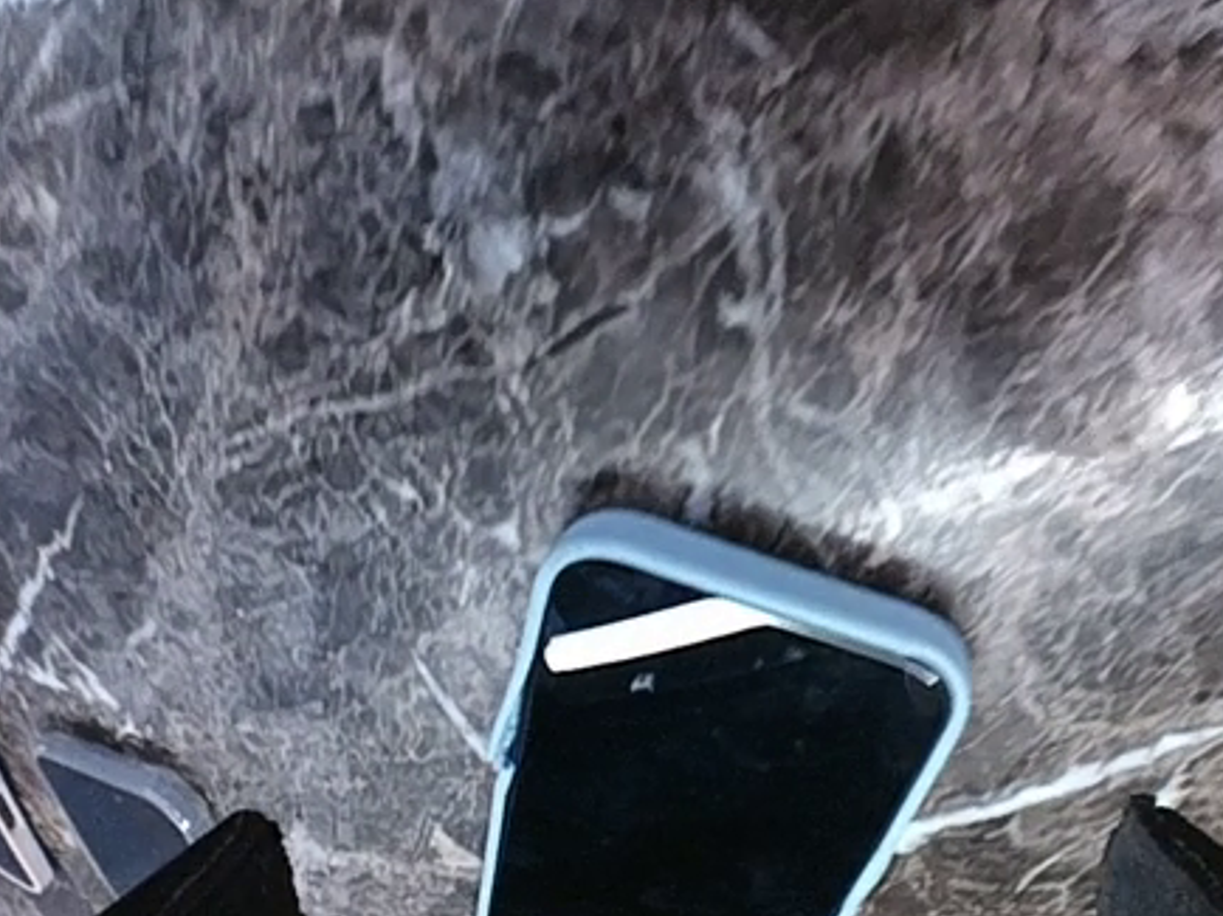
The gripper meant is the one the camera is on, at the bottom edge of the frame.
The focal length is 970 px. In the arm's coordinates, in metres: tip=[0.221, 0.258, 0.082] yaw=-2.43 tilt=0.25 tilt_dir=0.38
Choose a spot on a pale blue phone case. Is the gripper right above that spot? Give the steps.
Pale blue phone case: pixel (866, 621)
Spot straight below the gripper: (793, 591)
Error right in the picture ≈ 0.012 m
Error up in the picture ≈ -0.005 m
Picture right, in the arm's axes = (cos(yaw), sin(yaw)) = (cos(-2.43), sin(-2.43)) = (-0.757, -0.653)
Picture up, in the arm's axes = (-sin(yaw), cos(yaw)) = (0.653, -0.757)
Move = error right * picture right + error up * picture up = 0.012 * (-0.757, -0.653) + (-0.005) * (0.653, -0.757) = (-0.012, -0.004) m
Goal = tip + move = (0.221, 0.258) + (-0.012, -0.004) = (0.209, 0.254) m
Length of the move = sqrt((-0.012)^2 + (-0.004)^2) = 0.013 m
Lined up (within 0.02 m)? 0.013 < 0.02, so yes
